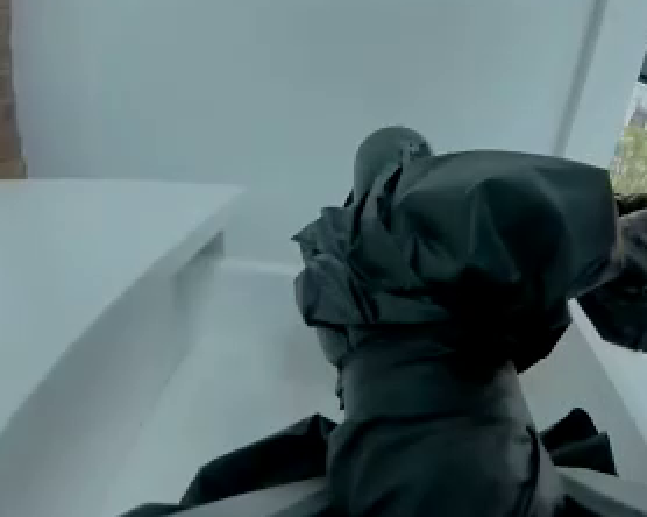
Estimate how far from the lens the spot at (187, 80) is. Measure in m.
That's 0.579 meters.
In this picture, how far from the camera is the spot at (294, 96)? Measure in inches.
22.0 inches from the camera.
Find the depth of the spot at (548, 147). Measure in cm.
The camera is 50.1 centimeters from the spot at (548, 147).
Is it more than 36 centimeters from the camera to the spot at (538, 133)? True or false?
True.
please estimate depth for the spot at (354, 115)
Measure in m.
Around 0.553 meters.
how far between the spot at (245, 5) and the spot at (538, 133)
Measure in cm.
50.4 centimeters
